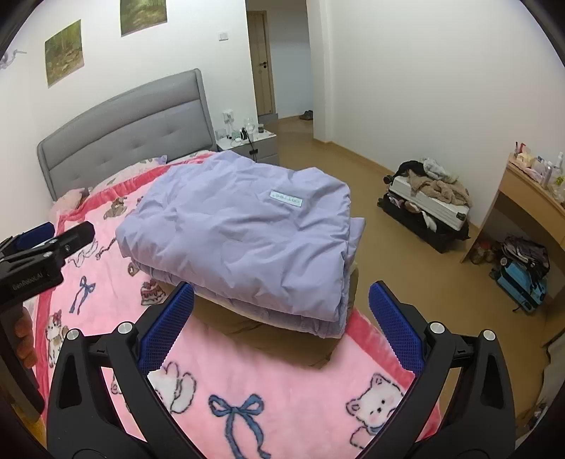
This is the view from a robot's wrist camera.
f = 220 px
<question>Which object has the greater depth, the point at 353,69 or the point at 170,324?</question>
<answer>point at 353,69</answer>
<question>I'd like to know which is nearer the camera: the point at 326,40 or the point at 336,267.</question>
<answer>point at 336,267</answer>
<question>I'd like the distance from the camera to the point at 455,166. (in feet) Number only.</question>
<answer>4.1</answer>
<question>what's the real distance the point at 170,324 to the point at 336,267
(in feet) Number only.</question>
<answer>0.9</answer>
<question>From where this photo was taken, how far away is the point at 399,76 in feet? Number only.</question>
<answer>4.3</answer>
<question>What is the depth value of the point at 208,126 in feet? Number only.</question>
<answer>5.1</answer>
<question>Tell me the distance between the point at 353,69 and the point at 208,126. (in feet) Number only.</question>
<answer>5.0</answer>
